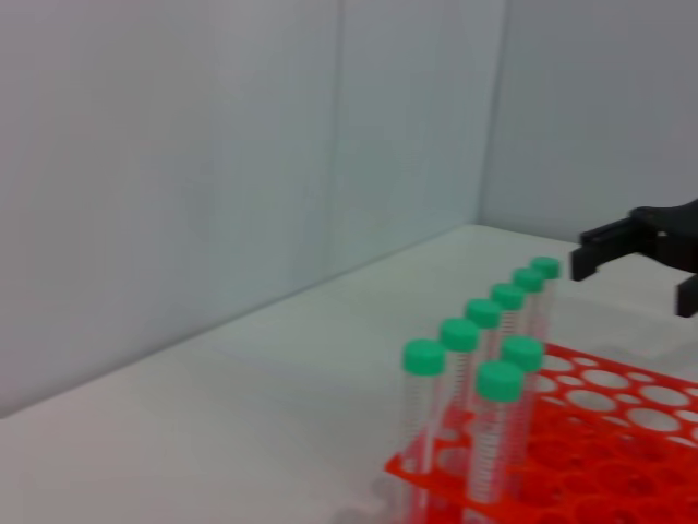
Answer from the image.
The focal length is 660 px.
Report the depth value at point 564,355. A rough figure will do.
Approximately 0.47 metres
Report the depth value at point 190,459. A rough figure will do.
Approximately 0.43 metres
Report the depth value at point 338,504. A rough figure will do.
Approximately 0.39 metres
